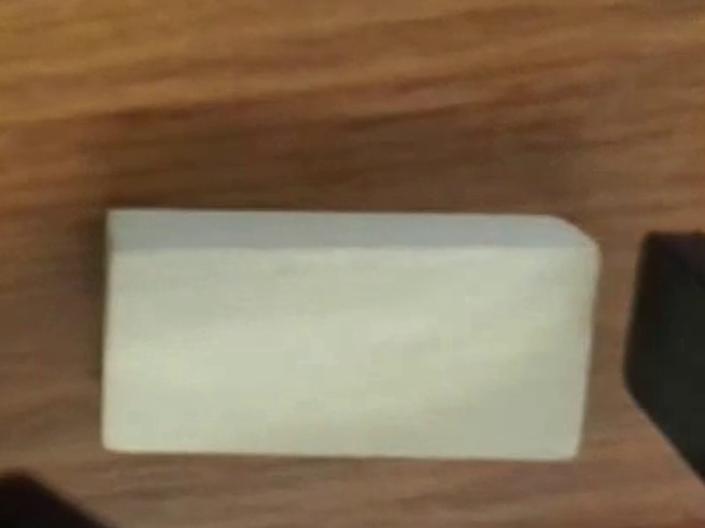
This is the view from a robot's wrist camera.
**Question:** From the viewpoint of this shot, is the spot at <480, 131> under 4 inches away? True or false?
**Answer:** False.

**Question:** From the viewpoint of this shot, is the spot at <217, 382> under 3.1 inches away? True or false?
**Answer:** False.

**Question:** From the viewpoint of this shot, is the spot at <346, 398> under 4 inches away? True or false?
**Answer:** False.

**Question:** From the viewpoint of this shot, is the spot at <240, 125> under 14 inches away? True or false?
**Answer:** True.

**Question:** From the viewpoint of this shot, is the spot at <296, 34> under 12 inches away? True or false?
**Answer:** True.

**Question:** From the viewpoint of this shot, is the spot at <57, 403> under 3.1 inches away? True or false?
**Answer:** False.

